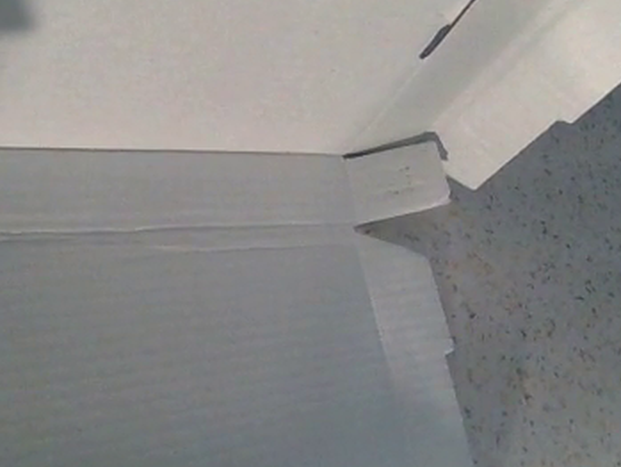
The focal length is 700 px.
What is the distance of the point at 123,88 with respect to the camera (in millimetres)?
174

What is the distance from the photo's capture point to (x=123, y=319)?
0.177 m

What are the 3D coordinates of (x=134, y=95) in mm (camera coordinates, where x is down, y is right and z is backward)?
(-35, -45, -177)

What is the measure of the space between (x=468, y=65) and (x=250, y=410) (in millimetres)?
126

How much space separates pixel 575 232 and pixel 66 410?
0.759ft

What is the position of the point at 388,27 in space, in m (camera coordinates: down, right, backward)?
(-0.055, 0.020, -0.194)

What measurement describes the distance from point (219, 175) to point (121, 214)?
0.036 metres

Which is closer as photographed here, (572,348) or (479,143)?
(479,143)

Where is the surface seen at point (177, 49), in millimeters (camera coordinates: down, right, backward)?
(-44, -32, -168)

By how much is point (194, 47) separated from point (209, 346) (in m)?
0.079

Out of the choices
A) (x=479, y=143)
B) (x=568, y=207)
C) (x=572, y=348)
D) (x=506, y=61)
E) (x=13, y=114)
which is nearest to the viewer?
(x=13, y=114)

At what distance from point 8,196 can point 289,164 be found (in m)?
0.093

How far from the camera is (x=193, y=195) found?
204 mm

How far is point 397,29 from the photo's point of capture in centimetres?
19.6

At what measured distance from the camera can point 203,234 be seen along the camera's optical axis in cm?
20.1

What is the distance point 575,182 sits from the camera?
1.064 ft

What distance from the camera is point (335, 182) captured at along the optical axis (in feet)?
0.785

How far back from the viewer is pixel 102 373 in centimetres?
16.9

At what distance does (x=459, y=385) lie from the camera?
24.0 centimetres

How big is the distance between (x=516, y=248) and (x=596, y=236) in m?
0.057

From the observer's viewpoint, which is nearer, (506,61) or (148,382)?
(148,382)

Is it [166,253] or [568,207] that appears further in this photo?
[568,207]

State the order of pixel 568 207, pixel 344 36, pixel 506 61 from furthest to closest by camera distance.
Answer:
pixel 568 207 > pixel 506 61 > pixel 344 36
